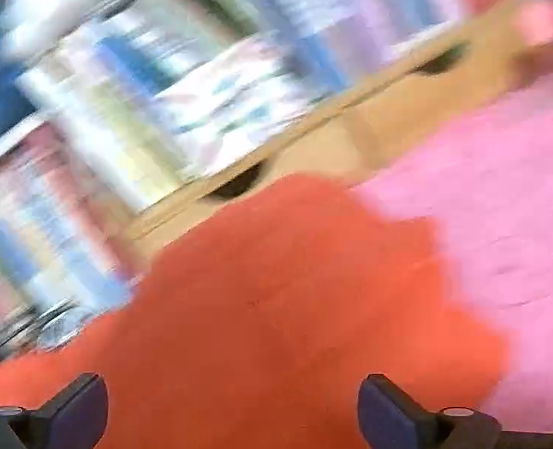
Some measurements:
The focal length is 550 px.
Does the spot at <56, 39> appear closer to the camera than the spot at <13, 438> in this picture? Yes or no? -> no
